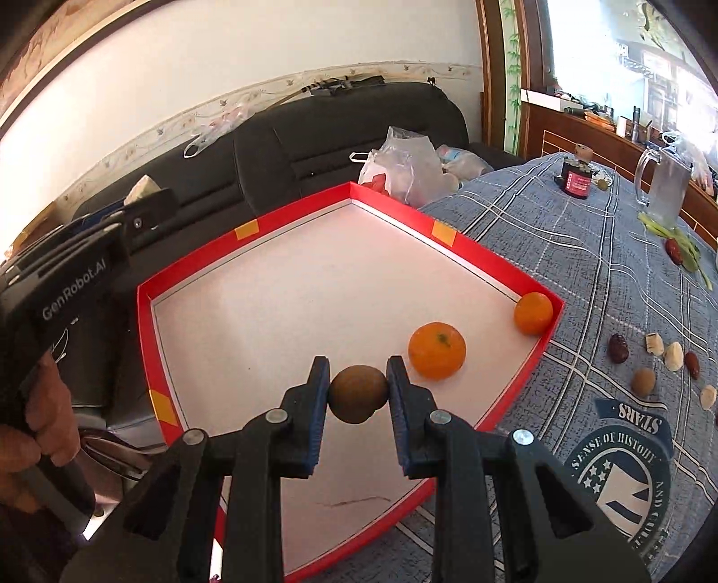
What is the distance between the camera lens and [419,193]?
71.3 cm

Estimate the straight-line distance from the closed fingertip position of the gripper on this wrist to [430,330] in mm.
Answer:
53

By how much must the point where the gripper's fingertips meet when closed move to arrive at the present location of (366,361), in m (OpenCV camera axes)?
(0.006, 0.006, 0.047)

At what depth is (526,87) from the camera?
788 mm

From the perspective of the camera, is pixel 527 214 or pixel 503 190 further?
pixel 503 190

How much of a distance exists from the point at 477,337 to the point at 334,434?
0.383 feet

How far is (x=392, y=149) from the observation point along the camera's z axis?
0.668 meters

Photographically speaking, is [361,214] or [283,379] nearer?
[283,379]

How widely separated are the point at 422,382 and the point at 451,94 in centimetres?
162.8

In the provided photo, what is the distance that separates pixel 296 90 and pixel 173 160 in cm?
59.7

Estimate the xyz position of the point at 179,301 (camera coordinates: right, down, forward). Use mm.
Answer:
(-167, 5, 224)

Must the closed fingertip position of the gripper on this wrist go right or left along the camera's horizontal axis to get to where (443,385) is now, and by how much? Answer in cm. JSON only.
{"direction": "right", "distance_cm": 5.4}

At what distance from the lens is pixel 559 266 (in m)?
0.228

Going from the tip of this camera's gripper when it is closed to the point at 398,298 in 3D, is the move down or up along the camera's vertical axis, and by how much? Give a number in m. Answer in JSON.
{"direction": "up", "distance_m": 0.035}

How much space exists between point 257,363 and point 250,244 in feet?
0.452

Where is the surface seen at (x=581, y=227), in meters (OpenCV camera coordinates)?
(0.301, -0.091, 0.268)

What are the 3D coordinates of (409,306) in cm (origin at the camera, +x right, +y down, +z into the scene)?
(4.0, 0.8, 20.6)

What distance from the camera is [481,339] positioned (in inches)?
7.14

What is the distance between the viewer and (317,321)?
201mm

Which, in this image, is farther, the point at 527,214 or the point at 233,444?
the point at 527,214

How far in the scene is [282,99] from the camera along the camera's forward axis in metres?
0.905

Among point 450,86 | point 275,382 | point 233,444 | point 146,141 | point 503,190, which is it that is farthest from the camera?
point 450,86

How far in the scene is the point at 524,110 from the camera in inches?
34.66

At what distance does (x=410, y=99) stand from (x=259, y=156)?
68.8 centimetres

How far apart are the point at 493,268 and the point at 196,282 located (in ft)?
0.895

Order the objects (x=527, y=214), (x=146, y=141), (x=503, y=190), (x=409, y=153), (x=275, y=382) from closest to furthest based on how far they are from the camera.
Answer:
(x=275, y=382) → (x=527, y=214) → (x=503, y=190) → (x=409, y=153) → (x=146, y=141)

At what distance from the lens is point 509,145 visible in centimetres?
119.5
